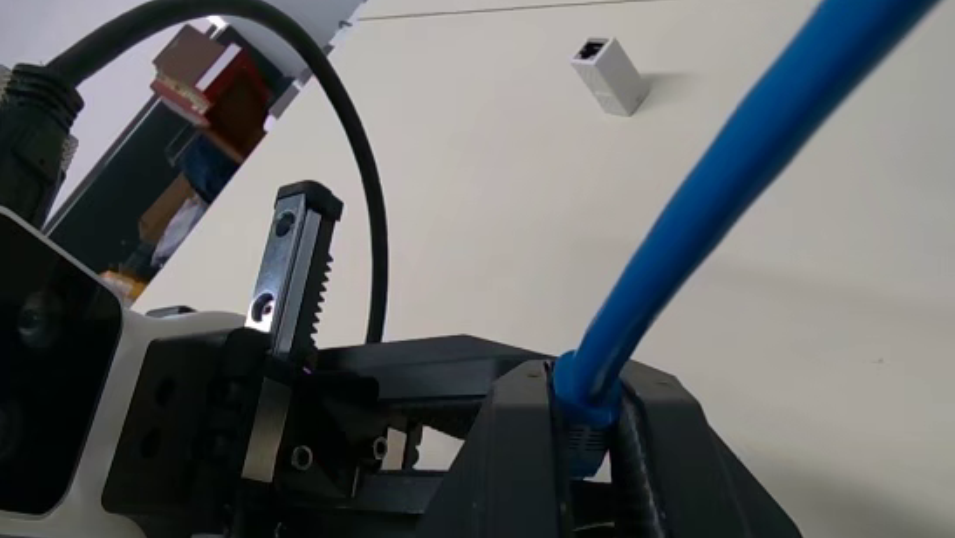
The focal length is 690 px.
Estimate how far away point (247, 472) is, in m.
0.138
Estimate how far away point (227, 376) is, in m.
0.139
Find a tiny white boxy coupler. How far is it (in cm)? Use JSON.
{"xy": [608, 75], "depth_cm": 31.0}
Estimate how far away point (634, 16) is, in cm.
36.6
